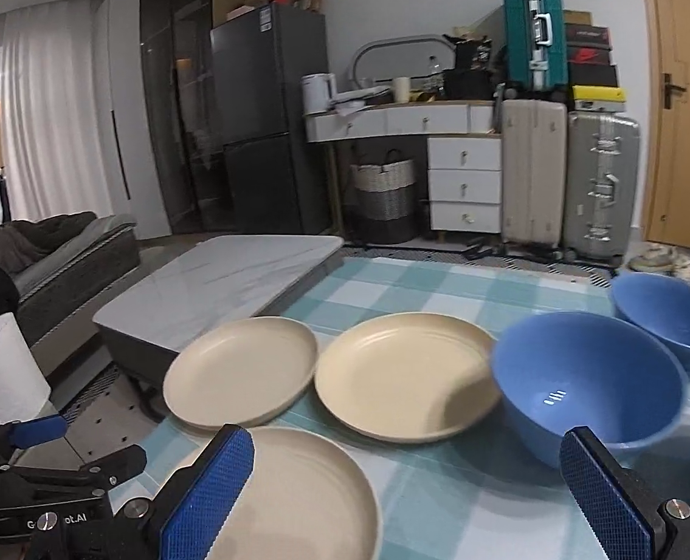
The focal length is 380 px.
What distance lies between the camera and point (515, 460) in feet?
0.882

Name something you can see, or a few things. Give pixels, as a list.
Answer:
- sofa [67, 252]

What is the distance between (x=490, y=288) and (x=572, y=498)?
0.368 meters

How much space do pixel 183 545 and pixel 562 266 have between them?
1786mm

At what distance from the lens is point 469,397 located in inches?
13.54

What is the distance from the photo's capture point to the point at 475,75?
1.478m

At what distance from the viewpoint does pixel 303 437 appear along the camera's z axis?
0.993ft

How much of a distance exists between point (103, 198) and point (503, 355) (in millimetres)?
3592

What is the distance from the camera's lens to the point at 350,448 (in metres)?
0.318

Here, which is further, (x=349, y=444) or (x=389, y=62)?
(x=389, y=62)

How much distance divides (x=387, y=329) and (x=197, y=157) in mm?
2419

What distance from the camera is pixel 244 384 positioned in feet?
1.378

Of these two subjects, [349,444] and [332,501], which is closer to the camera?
[332,501]

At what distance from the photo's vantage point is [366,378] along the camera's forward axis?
39.7 centimetres

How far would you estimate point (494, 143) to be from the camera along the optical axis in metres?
1.540

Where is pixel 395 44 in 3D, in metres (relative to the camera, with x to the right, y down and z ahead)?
(0.230, -1.401, 1.868)

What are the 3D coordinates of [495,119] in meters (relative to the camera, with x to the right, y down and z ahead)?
(0.661, -0.772, 1.527)

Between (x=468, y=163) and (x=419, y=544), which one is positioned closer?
(x=419, y=544)
